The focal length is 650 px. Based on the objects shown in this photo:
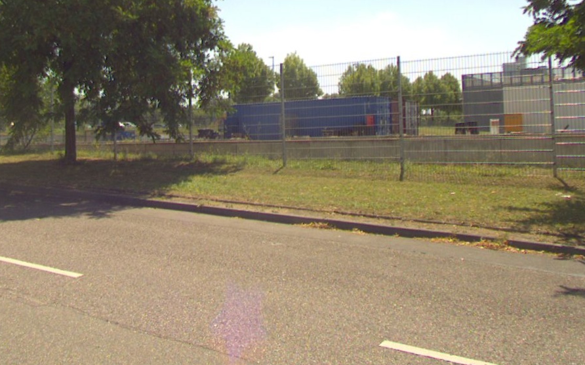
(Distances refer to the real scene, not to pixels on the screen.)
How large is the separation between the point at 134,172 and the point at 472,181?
21.3 ft

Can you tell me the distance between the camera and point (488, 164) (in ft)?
41.4

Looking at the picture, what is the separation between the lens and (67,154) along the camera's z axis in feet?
55.7

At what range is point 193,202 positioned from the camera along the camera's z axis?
9844 millimetres

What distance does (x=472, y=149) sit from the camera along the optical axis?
13.1 meters

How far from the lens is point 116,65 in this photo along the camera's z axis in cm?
1354

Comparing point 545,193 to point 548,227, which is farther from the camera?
point 545,193

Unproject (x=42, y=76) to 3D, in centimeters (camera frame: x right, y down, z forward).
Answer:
(-524, -213, 1301)

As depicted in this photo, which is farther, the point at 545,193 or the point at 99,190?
the point at 99,190

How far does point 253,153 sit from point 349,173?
4.01m

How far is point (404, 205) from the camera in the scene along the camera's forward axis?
912cm

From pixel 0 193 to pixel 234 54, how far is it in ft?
18.5

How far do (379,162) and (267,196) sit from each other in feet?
14.9

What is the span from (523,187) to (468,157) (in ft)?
7.75

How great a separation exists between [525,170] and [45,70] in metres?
9.25

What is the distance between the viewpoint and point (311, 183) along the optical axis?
447 inches

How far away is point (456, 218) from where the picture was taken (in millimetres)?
8308

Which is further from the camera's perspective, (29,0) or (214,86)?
(214,86)

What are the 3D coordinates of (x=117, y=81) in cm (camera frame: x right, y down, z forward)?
(-351, -195, 1269)

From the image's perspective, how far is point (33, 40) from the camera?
10.8 metres

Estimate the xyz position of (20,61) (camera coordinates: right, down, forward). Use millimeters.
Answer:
(-5450, -2322, 12360)

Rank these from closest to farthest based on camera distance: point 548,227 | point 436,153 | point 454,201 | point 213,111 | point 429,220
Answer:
point 548,227
point 429,220
point 454,201
point 436,153
point 213,111

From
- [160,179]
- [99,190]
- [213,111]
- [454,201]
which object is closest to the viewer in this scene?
[454,201]
